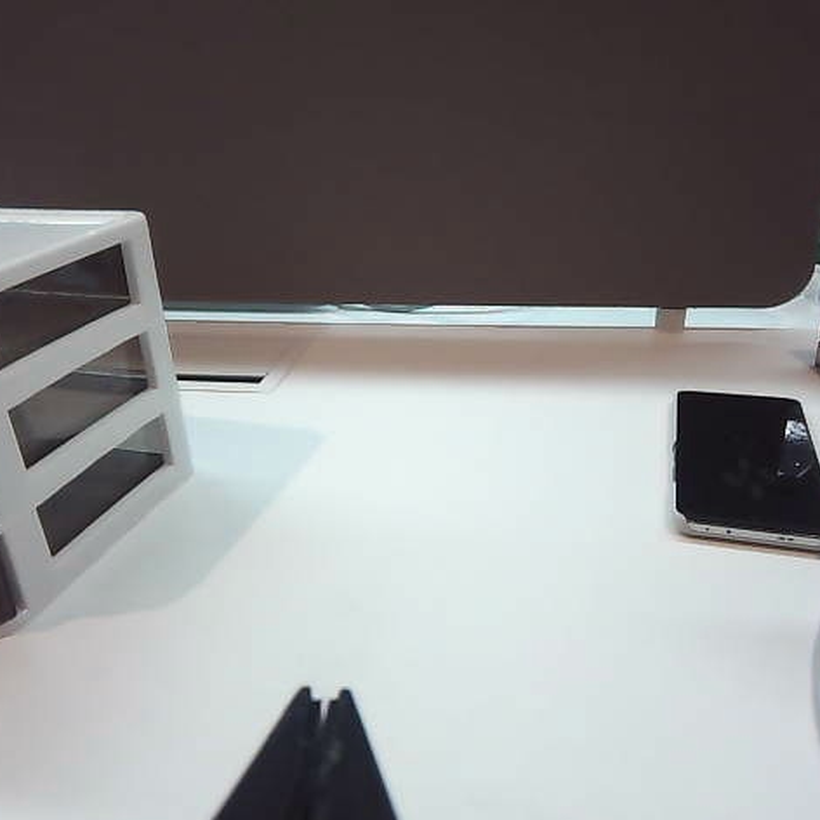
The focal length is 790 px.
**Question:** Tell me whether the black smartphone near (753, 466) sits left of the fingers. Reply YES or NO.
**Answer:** NO

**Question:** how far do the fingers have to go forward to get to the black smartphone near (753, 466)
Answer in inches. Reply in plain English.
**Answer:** Looking down the gripper's axis, the fingertips are behind the black smartphone near (753, 466) by 12.0 in.

